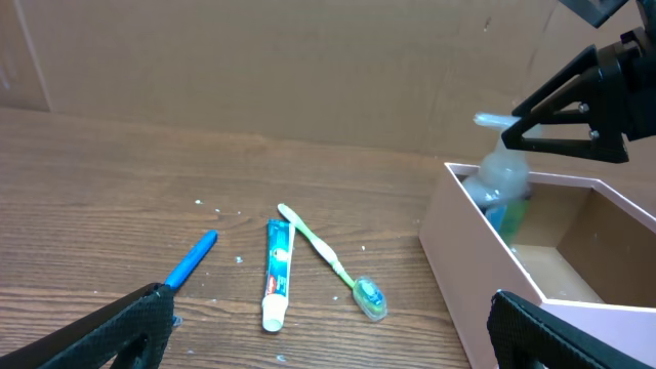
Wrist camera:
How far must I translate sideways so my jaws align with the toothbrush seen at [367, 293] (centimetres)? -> 3.4 centimetres to the right.
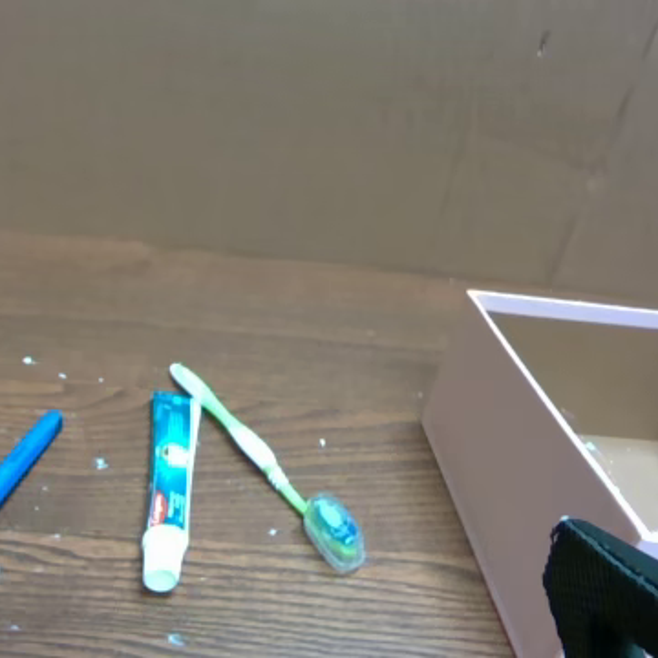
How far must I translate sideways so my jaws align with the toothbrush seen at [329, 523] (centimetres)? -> 3.4 centimetres to the right.
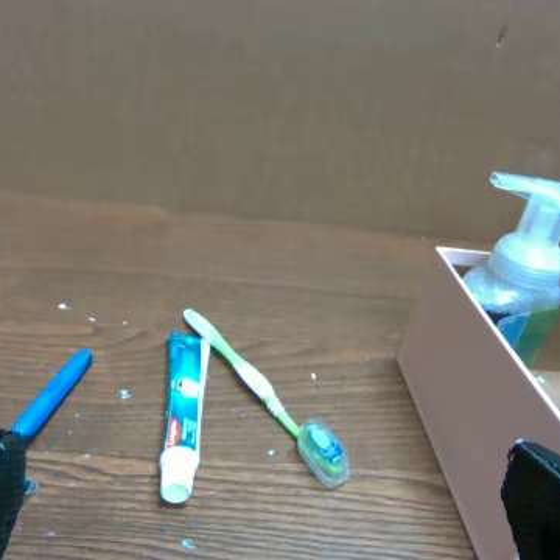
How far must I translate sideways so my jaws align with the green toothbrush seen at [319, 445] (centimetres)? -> 3.4 centimetres to the right.
